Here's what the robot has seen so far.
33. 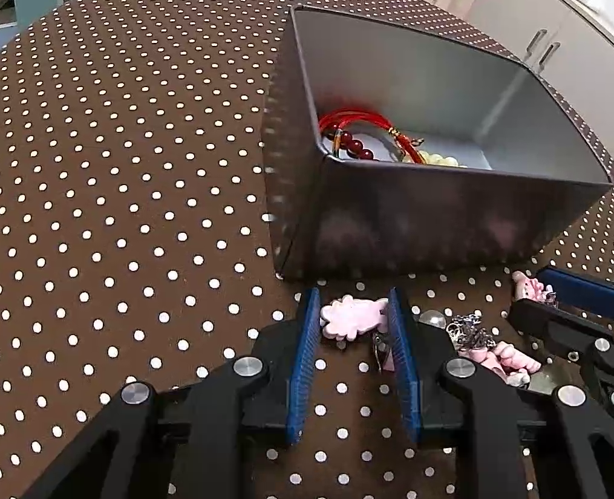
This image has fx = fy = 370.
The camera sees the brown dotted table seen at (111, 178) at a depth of 146 mm.
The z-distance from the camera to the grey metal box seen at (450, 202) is 109 mm.
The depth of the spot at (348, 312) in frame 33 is 131 mm.
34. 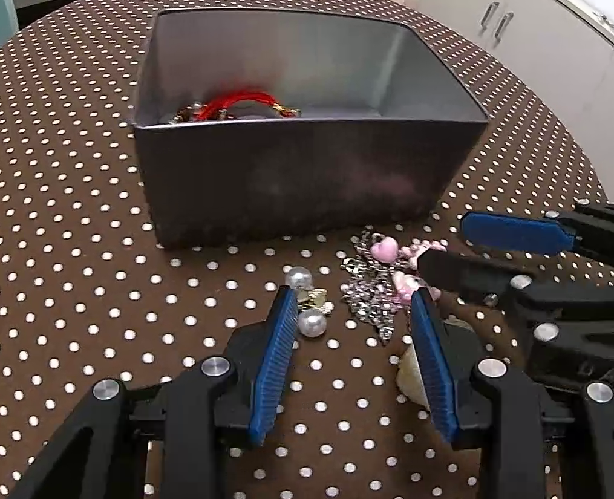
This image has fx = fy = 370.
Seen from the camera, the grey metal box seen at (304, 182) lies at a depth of 139 mm.
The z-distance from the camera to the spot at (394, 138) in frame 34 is 129 mm.
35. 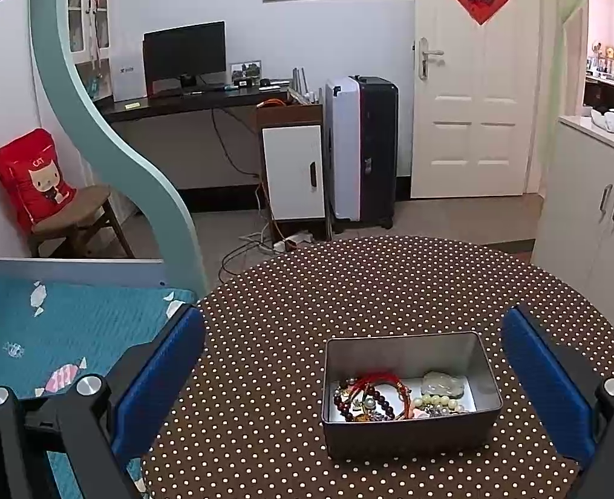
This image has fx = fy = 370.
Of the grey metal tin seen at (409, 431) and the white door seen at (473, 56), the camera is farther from the white door.
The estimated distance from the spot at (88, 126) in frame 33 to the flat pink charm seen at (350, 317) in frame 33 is 153 mm.
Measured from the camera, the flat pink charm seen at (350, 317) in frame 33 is 131 mm away.
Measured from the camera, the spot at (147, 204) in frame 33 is 145 mm away.
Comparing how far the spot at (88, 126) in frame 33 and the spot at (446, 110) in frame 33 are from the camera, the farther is the spot at (446, 110) in frame 33.
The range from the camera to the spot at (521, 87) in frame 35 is 1835 mm.
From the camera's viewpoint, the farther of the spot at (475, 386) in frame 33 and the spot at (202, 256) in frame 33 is the spot at (202, 256) in frame 33.
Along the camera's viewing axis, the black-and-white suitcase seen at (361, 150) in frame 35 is 1744 mm out.
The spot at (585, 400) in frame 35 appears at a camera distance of 59 mm.
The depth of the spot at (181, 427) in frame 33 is 70 mm.
